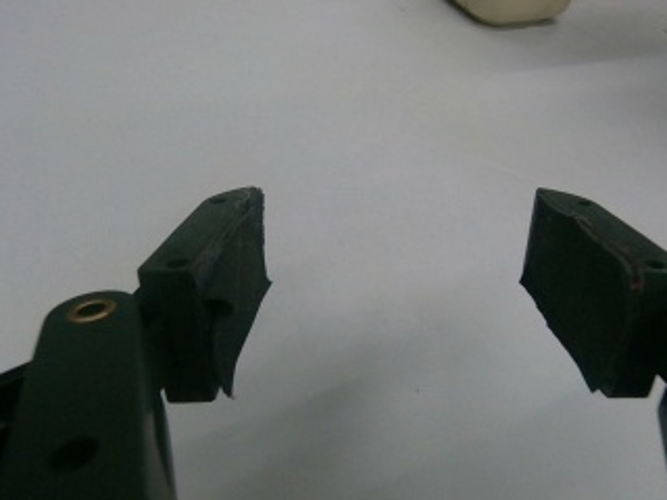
Looking through the camera, the surface at 259,342 is about 14cm away.
The distance between the camera and the surface at 451,101 comes out to 23cm.
Relative to the camera, the surface at 501,315 sits at a depth of 15cm.
The picture puts the surface at 246,257 at a depth of 10cm.
